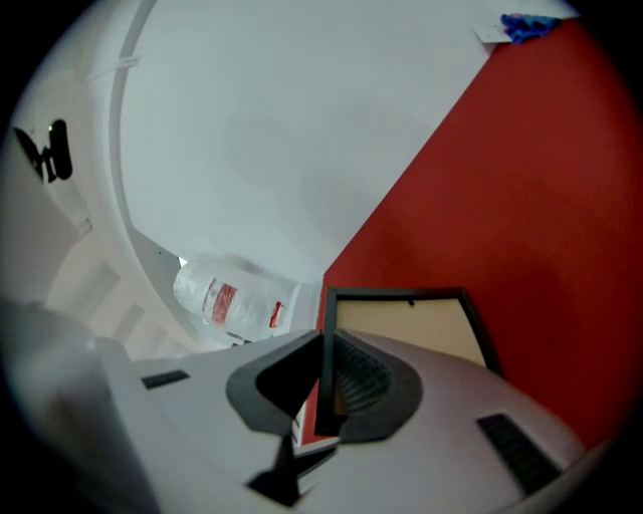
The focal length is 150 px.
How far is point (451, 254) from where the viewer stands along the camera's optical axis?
175mm

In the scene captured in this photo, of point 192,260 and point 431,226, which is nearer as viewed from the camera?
point 431,226

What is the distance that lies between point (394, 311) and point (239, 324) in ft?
1.897

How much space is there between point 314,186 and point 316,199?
0.140ft

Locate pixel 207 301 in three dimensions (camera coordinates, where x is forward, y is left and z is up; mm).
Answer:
(470, 438, -170)

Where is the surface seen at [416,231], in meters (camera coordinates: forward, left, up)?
(0.260, -0.172, 0.046)

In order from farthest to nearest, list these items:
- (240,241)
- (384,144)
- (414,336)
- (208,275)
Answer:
(240,241), (208,275), (384,144), (414,336)

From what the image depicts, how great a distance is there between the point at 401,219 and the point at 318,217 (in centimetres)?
27.7

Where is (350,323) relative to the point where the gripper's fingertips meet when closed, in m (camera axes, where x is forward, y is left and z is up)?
(0.020, -0.029, -0.007)

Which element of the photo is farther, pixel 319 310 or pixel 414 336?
pixel 319 310

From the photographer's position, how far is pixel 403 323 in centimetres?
12.5

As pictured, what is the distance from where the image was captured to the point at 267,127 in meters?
0.341

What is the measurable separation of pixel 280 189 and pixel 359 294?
0.446 meters

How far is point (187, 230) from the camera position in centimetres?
61.8

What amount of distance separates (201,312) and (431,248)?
2.432ft

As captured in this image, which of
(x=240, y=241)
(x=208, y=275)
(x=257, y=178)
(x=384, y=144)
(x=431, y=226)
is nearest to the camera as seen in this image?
(x=431, y=226)

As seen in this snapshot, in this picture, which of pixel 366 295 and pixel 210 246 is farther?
pixel 210 246

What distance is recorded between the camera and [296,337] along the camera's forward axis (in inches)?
3.66

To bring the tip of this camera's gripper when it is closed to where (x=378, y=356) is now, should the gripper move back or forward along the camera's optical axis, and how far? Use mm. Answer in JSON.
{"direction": "back", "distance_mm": 41}

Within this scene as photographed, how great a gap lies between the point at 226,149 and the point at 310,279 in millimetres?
626

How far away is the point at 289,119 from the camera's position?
32.6 centimetres

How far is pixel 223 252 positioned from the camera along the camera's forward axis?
67.9 centimetres

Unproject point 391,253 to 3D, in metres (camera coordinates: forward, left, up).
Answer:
(0.307, -0.140, 0.005)

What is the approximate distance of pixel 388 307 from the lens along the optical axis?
134 millimetres

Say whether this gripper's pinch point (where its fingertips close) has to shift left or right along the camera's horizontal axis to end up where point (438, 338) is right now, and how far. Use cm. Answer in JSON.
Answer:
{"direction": "right", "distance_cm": 11.5}

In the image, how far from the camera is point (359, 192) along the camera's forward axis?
0.438m

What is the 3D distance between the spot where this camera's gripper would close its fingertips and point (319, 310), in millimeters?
464
